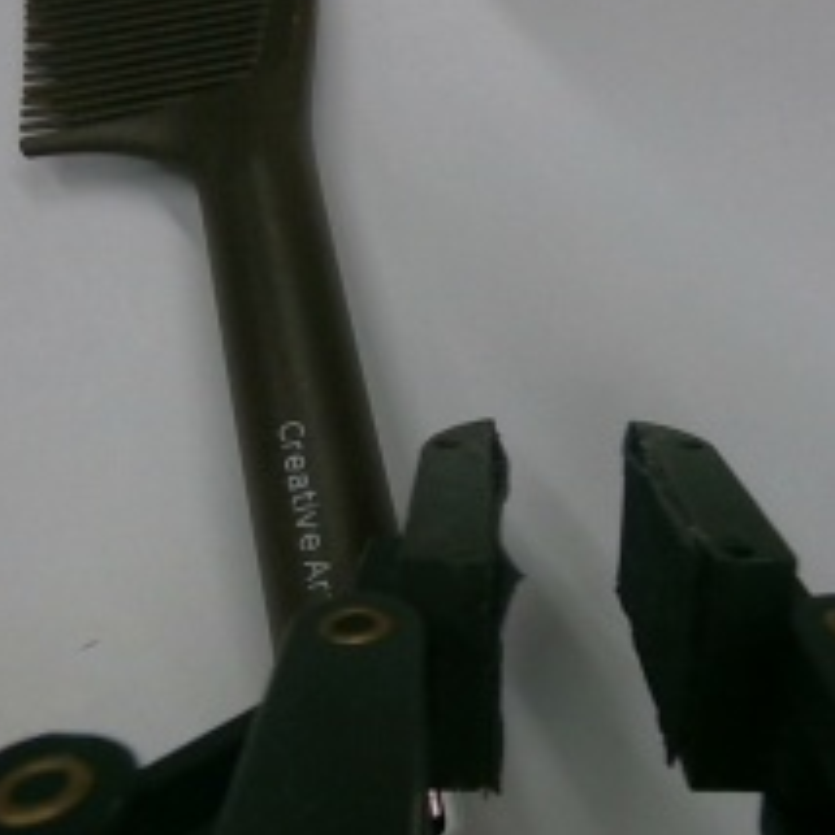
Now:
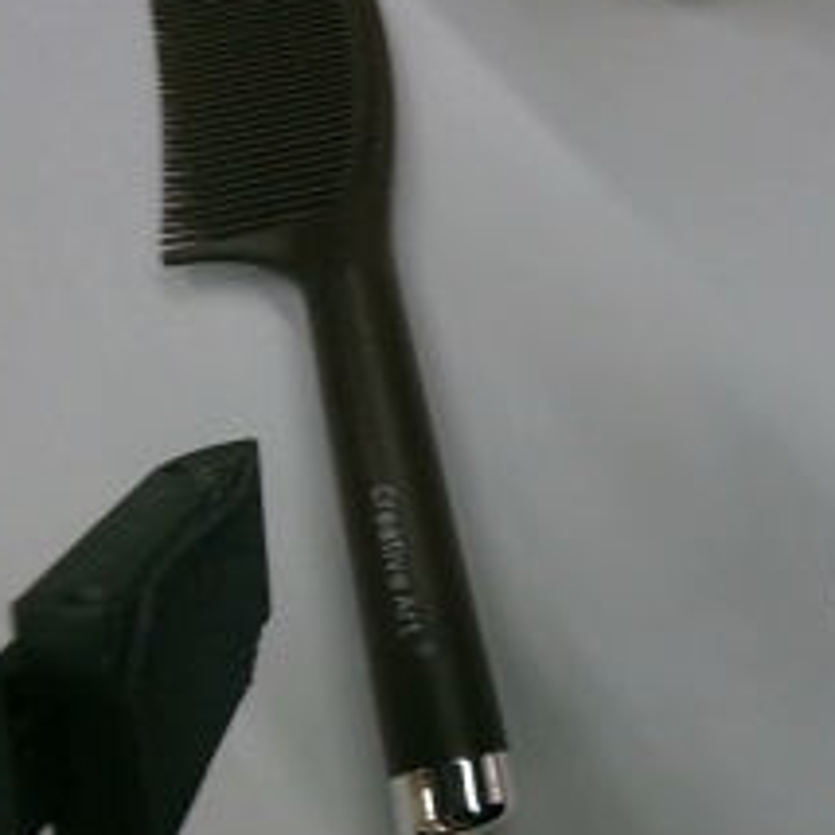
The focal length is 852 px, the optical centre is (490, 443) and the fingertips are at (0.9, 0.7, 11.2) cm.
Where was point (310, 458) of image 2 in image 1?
[205, 392]
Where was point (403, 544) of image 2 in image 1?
[315, 495]
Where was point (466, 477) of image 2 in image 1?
[402, 420]
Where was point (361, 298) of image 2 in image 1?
[268, 196]
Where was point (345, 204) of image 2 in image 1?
[251, 86]
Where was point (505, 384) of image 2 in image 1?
[448, 308]
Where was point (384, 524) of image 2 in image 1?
[293, 471]
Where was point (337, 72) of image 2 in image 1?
out of view
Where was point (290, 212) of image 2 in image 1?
[183, 94]
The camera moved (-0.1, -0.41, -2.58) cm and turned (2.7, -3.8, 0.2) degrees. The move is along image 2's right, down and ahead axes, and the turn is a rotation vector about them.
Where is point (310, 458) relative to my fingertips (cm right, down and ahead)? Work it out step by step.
Same point in image 1: (205, 392)
Lens distortion: small
Corrected for the turn = (205, 392) rotated by (-2.7, 3.8, -0.2) degrees = (267, 434)
Disparity in x = 267 - 310 = -43 px
Pixels from centre = 267 - 490 = -223 px
Depth = (focal length * move right - pixels from centre * move ahead) / disparity = (852 * (-0.1) - (-223) * (-2.58)) / (-43) = (-85.2 - 575.34) / (-43) = -660.54 / (-43) = 15.4 cm
Right of the camera = (x - centre x) * depth / focal length = (310 - 490) * 15.4 / 852 = -3.3 cm
Down from the camera = (y - centre y) * depth / focal length = (458 - 443) * 15.4 / 852 = 0.3 cm
From the fingertips = (right, down, depth) - fingertips = (-3.3, 0.3, 15.4) - (0.9, 0.7, 11.2) = (-4.2, -0.4, 4.2) cm
Between the fingers? no
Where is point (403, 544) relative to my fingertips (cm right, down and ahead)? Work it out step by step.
Same point in image 1: (315, 495)
Lens distortion: small
Corrected for the turn = (315, 495) rotated by (-2.7, 3.8, -0.2) degrees = (373, 535)
Disparity in x = 373 - 403 = -30 px
Pixels from centre = 373 - 490 = -117 px
Depth = (focal length * move right - pixels from centre * move ahead) / disparity = (852 * (-0.1) - (-117) * (-2.58)) / (-30) = (-85.2 - 301.86) / (-30) = -387.06 / (-30) = 12.9 cm
Right of the camera = (x - centre x) * depth / focal length = (403 - 490) * 12.9 / 852 = -1.3 cm
Down from the camera = (y - centre y) * depth / focal length = (544 - 443) * 12.9 / 852 = 1.5 cm
From the fingertips = (right, down, depth) - fingertips = (-1.3, 1.5, 12.9) - (0.9, 0.7, 11.2) = (-2.2, 0.8, 1.7) cm
Between the fingers? maybe
